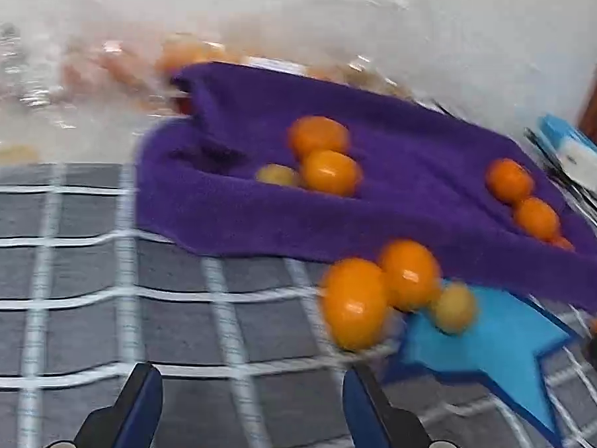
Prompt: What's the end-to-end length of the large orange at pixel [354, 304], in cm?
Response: About 4.0 centimetres, I think.

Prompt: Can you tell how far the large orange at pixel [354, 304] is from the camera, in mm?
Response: The depth is 164 millimetres.

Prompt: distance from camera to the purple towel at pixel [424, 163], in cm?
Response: Around 32.2 centimetres.

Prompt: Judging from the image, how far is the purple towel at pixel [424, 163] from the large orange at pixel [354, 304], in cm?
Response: 21.8 centimetres or so.

